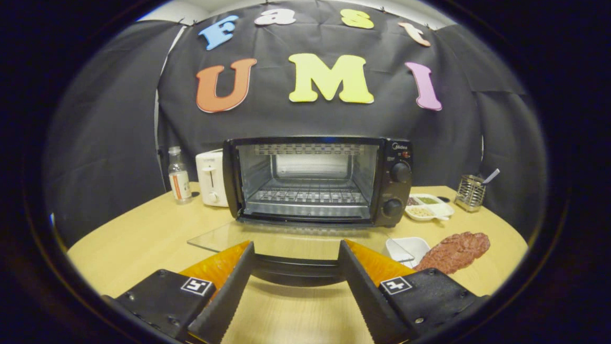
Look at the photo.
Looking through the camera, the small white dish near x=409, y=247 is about 200 millimeters away.
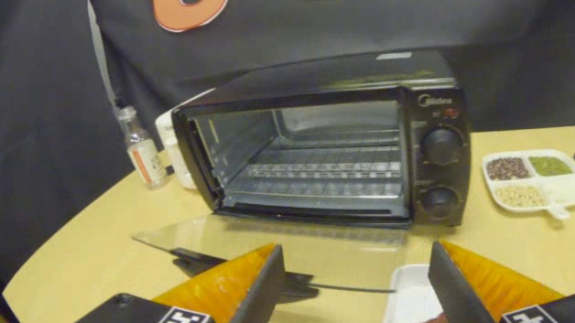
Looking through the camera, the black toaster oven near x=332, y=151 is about 476 millimeters away.
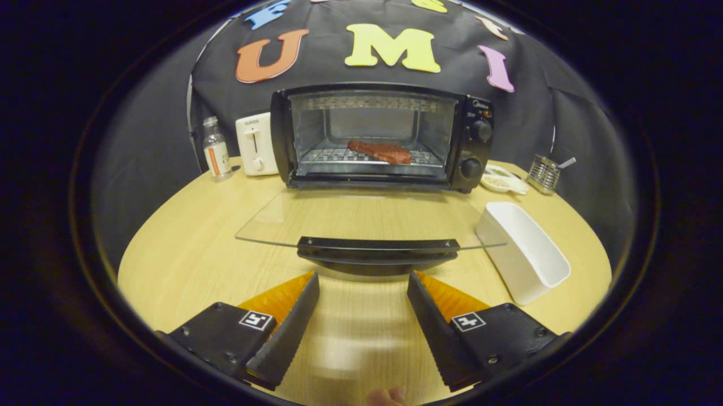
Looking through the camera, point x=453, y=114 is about 222 millimeters away.
